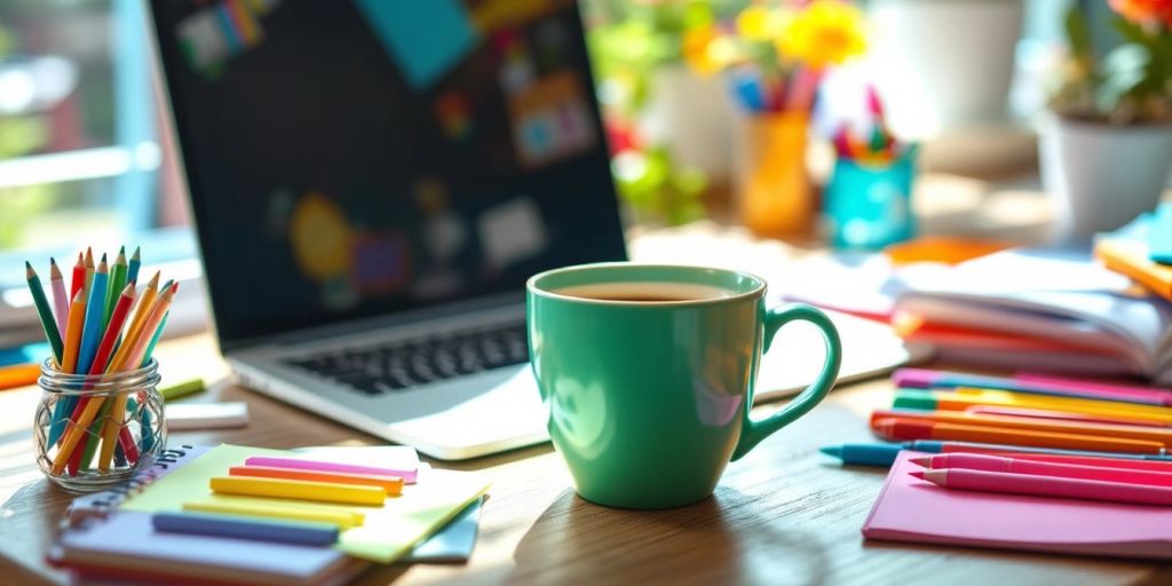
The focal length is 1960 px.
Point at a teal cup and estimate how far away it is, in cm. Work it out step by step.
Pixel: (656, 375)
Opposite edges: (537, 380), (837, 369)
Apparent size = sqrt((837 - 537)^2 + (380 - 369)^2) = 300 px
Physical size: about 11.8 cm
Depth = focal length * physical size / apparent size = 1960 * 11.8 / 300 = 77.1 cm
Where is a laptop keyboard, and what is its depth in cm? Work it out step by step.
Pixel: (420, 358)
Opposite edges: (288, 363), (528, 345)
Apparent size = sqrt((528 - 288)^2 + (363 - 345)^2) = 241 px
Physical size: about 12.0 cm
Depth = focal length * physical size / apparent size = 1960 * 12.0 / 241 = 97.6 cm
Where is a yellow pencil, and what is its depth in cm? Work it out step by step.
Pixel: (116, 366)
Opposite edges: (53, 472), (173, 286)
Apparent size = sqrt((173 - 53)^2 + (472 - 286)^2) = 221 px
Physical size: about 9.0 cm
Depth = focal length * physical size / apparent size = 1960 * 9.0 / 221 = 79.8 cm
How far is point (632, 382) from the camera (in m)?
0.757
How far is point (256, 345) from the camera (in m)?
1.007
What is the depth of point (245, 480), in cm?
75.3
